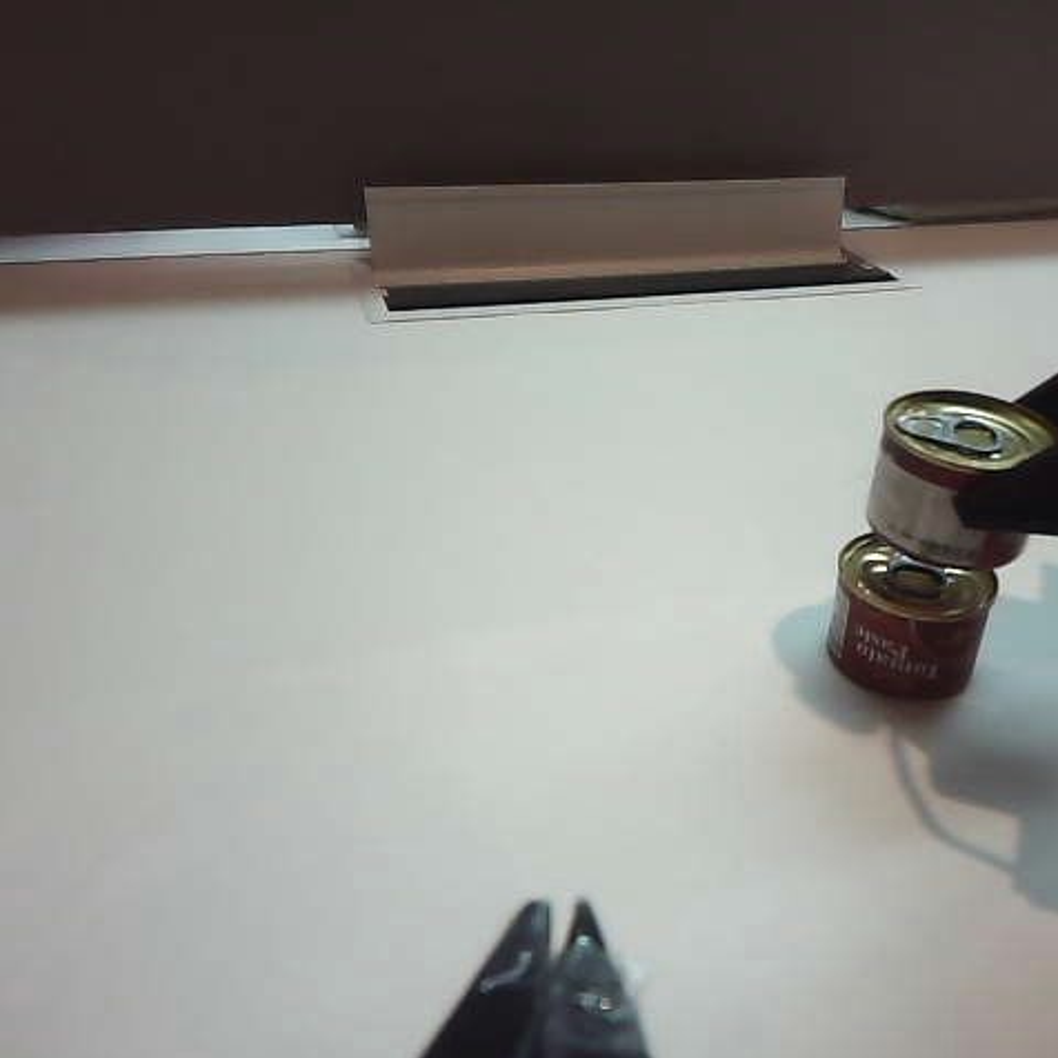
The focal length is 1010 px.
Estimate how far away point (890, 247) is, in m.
0.83
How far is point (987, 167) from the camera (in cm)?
86.6
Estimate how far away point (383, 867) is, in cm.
27.8
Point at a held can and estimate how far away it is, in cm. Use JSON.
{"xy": [945, 476], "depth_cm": 30.6}
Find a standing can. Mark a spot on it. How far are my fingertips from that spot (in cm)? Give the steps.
Where the fingertips would meet: at (558, 940), depth: about 9.5 cm
Standing can: at (905, 632), depth: about 33.3 cm
Forward = object depth - fingertip depth = 33.3 - 9.5 = 23.8 cm
Right of the fingertips: about 9.1 cm
Down from the fingertips: about -0.6 cm
Total distance = sqrt(forward^2 + right^2 + down^2) = sqrt(23.8^2 + 9.1^2 + (-0.6)^2) = 25.5 cm
